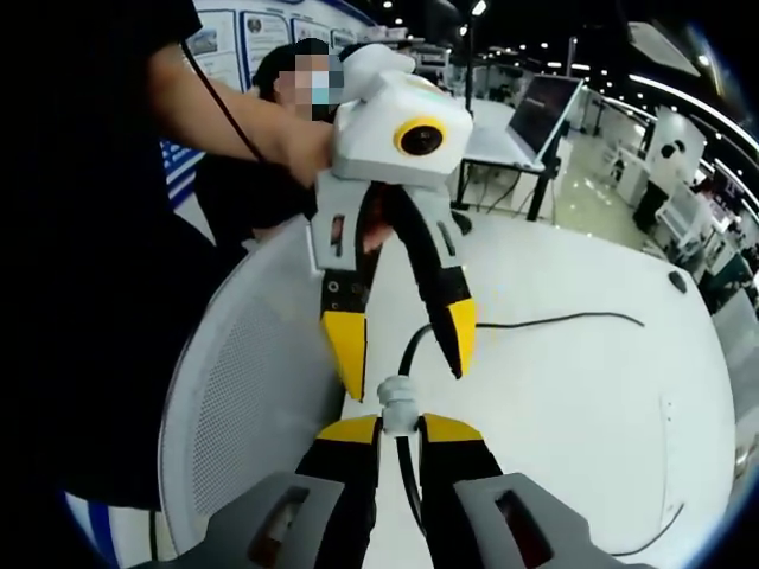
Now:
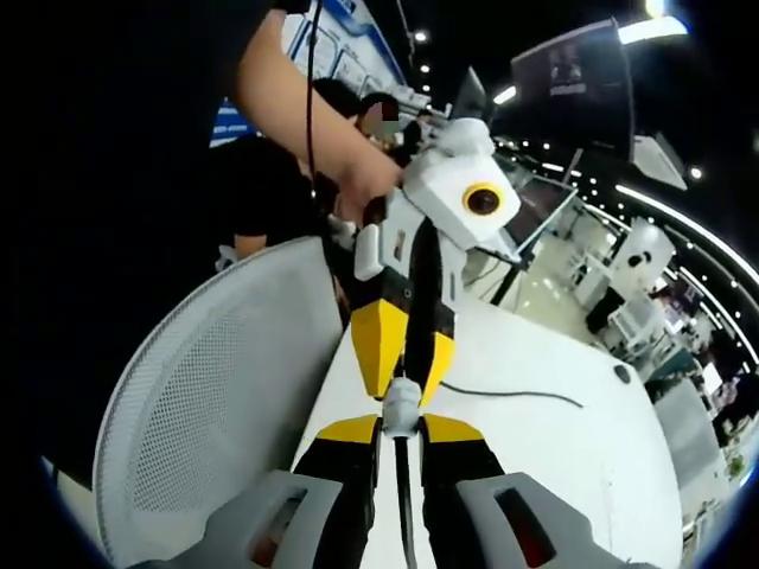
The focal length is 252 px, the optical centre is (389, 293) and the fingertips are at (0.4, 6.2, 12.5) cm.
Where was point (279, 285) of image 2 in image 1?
[279, 276]
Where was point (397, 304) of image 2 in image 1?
[346, 308]
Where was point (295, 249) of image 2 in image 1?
[283, 238]
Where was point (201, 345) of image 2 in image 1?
[223, 356]
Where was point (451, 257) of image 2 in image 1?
[430, 207]
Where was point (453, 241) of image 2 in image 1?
[425, 187]
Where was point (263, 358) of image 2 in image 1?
[288, 347]
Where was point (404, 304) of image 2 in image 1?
[355, 303]
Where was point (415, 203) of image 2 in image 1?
[346, 176]
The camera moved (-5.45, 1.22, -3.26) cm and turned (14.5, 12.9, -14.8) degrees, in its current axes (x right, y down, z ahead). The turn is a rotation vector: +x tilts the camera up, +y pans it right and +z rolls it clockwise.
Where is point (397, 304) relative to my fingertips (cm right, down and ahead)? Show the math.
Match in image 1: (346, 308)
Lens distortion: small
Without the rotation = (346, 308) rotated by (-14.5, -12.9, 14.8) degrees = (269, 356)
Shift in x = 269 − 397 = -128 px
Pixels from centre = 269 − 389 = -120 px
Depth = (focal length × move right − pixels from centre × move ahead) ÷ shift = (252 × (-5.45) − (-120) × (-3.26)) ÷ (-128) = (-1373.4 − 391.2) ÷ (-128) = -1764.6 ÷ (-128) = 13.8 cm
Right of the camera = (x − centre x) × depth ÷ focal length = (397 − 389) × 13.8 ÷ 252 = 0.4 cm
Down from the camera = (y − centre y) × depth ÷ focal length = (304 − 293) × 13.8 ÷ 252 = 0.6 cm
From the fingertips = (right, down, depth) − fingertips = (0.4, 0.6, 13.8) − (0.4, 6.2, 12.5) = (0.0, -5.6, 1.3) cm
Would the fingertips close on that exact spot? no
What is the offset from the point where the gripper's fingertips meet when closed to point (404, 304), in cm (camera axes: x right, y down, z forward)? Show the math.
Match in image 1: (355, 303)
Lens distortion: small
Without the rotation = (355, 303) rotated by (-14.5, -12.9, 14.8) degrees = (282, 353)
Shift in x = 282 − 404 = -122 px
Pixels from centre = 282 − 389 = -107 px
Depth = (focal length × move right − pixels from centre × move ahead) ÷ shift = (252 × (-5.45) − (-107) × (-3.26)) ÷ (-122) = (-1373.4 − 348.82) ÷ (-122) = -1722.22 ÷ (-122) = 14.1 cm
Right of the camera = (x − centre x) × depth ÷ focal length = (404 − 389) × 14.1 ÷ 252 = 0.8 cm
Down from the camera = (y − centre y) × depth ÷ focal length = (304 − 293) × 14.1 ÷ 252 = 0.6 cm
From the fingertips = (right, down, depth) − fingertips = (0.8, 0.6, 14.1) − (0.4, 6.2, 12.5) = (0.4, -5.6, 1.6) cm
Would the fingertips close on that exact spot? no
